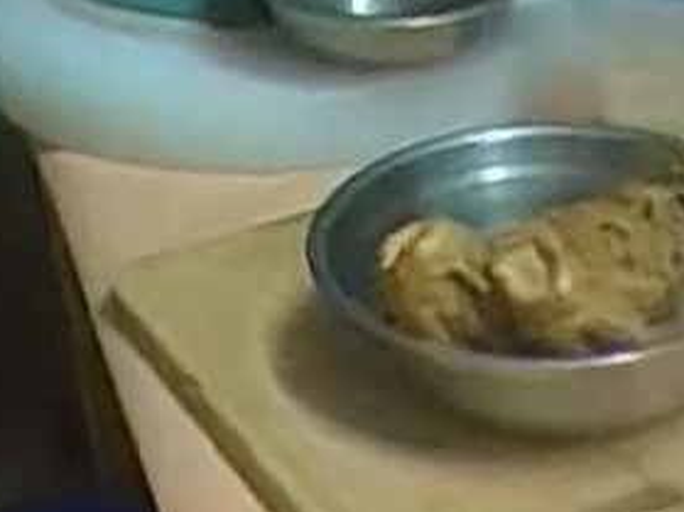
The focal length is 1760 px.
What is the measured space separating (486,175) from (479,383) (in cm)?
15.7

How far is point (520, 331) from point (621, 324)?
0.139 ft

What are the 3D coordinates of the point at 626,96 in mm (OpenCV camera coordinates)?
(177, -100, 1089)

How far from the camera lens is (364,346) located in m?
0.730

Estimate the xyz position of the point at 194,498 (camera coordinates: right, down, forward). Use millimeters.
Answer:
(-65, 107, 781)

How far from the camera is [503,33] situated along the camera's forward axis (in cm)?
102.0

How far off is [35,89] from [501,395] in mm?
583

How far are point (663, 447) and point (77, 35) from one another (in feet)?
1.772

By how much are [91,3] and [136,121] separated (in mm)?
110

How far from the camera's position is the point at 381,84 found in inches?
40.89

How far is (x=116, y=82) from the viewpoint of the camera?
3.786ft

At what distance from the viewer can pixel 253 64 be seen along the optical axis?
1.059m

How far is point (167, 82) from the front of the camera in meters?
1.115

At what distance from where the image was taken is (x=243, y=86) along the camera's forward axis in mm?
1074

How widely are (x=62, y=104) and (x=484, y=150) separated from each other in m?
0.439

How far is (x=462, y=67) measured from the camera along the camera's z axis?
3.361ft

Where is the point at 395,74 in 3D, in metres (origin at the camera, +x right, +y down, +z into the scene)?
(0.031, -0.105, 1.023)

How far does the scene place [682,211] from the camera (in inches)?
29.33

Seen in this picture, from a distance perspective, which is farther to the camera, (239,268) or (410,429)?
(239,268)

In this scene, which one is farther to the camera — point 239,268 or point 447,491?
point 239,268
